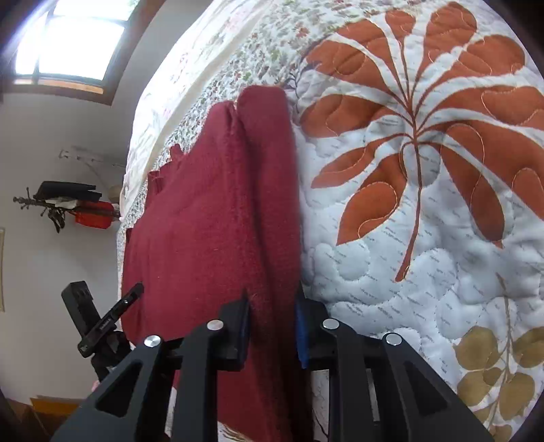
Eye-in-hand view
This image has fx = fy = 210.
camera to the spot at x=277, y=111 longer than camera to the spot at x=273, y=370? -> Yep
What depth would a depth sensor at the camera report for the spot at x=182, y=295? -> 16.5 cm
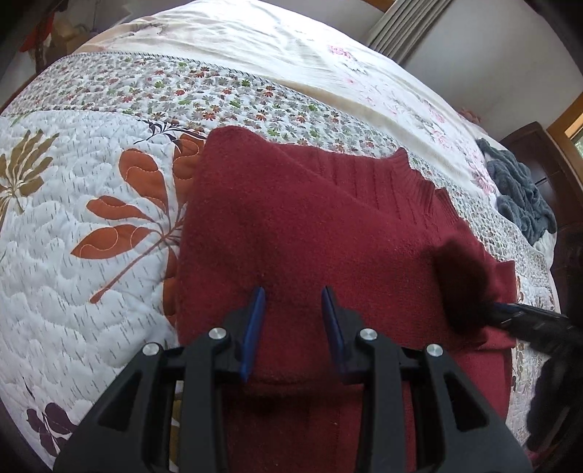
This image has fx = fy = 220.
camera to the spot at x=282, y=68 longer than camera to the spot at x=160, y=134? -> Yep
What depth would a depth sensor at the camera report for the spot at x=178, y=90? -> 17.8 cm
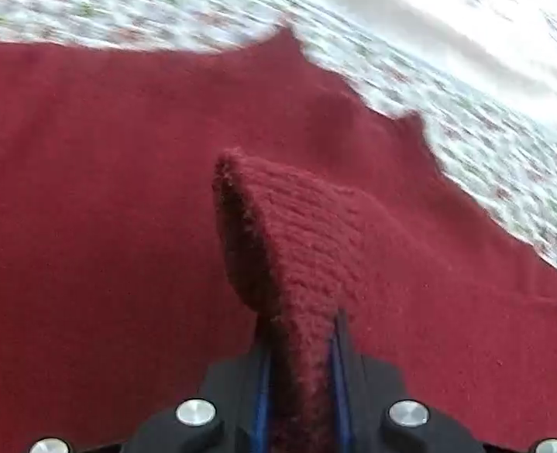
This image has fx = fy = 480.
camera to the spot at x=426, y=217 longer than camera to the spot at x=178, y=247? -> Yep
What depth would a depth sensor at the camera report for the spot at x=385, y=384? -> 8.7 cm
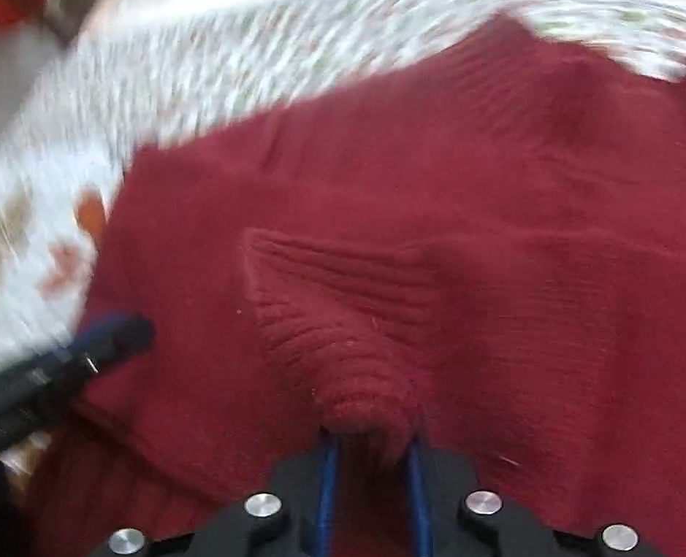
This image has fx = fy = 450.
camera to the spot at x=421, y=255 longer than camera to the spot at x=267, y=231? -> Nope
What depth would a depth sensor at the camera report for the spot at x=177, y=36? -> 35.7 cm
